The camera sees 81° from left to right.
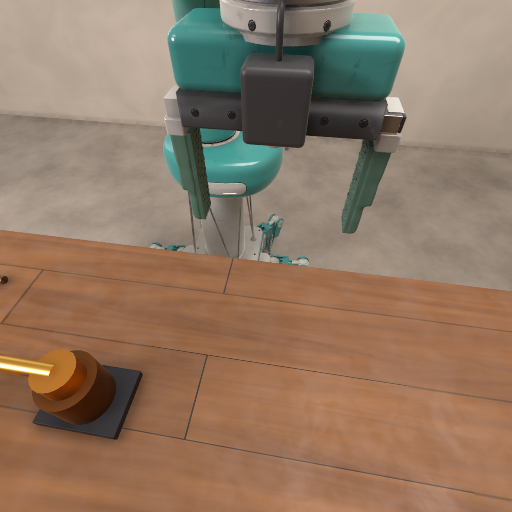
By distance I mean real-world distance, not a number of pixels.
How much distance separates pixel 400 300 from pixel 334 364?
0.609ft

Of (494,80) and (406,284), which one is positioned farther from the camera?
(494,80)

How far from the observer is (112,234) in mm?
1783

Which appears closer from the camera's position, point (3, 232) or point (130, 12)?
point (3, 232)

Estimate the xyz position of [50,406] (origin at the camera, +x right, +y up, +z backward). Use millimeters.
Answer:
(-246, -180, -358)

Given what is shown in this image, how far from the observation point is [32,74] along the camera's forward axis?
8.136 feet

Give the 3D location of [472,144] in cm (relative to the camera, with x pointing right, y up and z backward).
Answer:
(171.0, 88.1, -236.1)

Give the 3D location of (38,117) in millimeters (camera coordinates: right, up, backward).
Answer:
(-2010, 1280, -2763)

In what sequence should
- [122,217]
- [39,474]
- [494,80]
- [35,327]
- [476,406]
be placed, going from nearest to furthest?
[39,474]
[476,406]
[35,327]
[122,217]
[494,80]

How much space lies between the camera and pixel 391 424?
0.421m

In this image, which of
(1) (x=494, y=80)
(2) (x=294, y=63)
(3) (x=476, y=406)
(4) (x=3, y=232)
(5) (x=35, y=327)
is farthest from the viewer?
(1) (x=494, y=80)

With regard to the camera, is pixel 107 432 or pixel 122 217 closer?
pixel 107 432

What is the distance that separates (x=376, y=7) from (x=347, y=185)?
1069 mm

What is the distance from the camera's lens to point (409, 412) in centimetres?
43.1

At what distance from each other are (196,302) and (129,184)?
1834mm

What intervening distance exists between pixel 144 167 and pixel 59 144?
33.23 inches

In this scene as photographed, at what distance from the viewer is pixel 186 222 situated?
185.1cm

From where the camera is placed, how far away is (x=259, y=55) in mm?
137

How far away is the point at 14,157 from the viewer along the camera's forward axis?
2.325 meters

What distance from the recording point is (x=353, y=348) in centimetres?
49.3

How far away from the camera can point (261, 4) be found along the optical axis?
12.3cm

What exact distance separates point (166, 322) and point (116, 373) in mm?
109

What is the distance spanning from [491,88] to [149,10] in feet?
7.873
